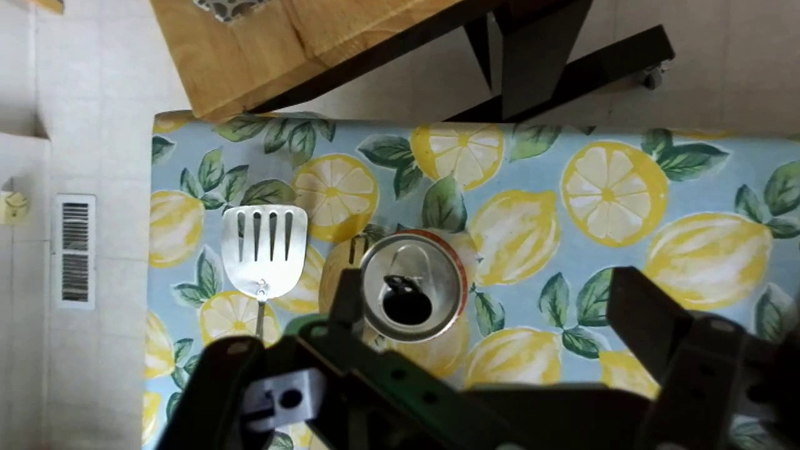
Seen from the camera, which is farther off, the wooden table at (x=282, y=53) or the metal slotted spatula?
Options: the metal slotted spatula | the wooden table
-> the metal slotted spatula
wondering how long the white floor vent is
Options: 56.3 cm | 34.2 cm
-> 34.2 cm
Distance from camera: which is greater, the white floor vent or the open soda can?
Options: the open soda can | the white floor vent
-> the white floor vent
